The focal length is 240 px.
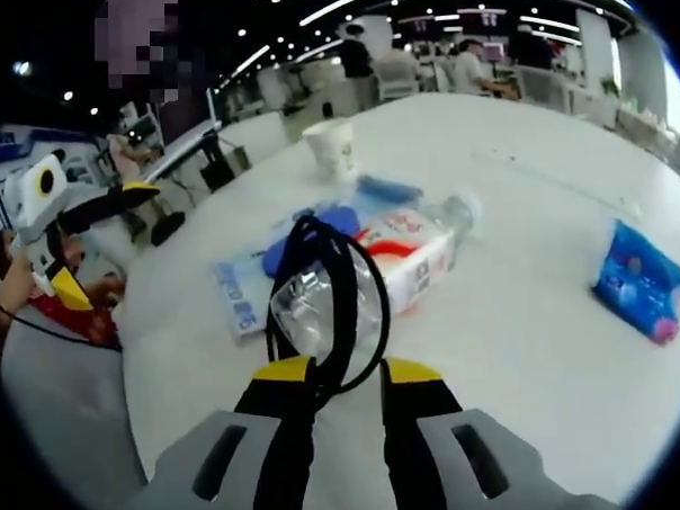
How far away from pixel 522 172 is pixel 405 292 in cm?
26.0

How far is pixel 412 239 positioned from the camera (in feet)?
0.448

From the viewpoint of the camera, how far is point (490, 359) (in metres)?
0.114

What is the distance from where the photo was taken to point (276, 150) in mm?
1771

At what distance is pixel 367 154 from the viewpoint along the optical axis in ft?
1.241

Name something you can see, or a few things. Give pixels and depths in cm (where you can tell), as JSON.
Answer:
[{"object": "paper cup", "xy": [332, 149], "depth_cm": 29.6}, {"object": "blue pouch", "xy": [339, 220], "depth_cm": 23.8}, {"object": "clear plastic bottle", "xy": [392, 265]}, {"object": "blue packet", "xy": [641, 293]}]

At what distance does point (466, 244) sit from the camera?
0.602ft

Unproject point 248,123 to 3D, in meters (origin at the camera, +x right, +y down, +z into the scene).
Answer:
(-0.742, -1.056, 1.609)

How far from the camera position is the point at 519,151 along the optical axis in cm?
27.5

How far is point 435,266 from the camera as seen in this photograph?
0.140 m

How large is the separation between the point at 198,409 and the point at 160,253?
1.135 ft

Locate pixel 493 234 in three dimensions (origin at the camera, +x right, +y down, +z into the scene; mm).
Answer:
(137, -18, 181)

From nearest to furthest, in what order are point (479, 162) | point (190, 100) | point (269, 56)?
point (479, 162) < point (190, 100) < point (269, 56)

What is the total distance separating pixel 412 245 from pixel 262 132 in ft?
6.321

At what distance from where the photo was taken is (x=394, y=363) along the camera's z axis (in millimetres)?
91

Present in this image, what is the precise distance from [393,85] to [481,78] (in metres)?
1.057

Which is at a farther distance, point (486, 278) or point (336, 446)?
point (486, 278)

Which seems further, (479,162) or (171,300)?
(479,162)
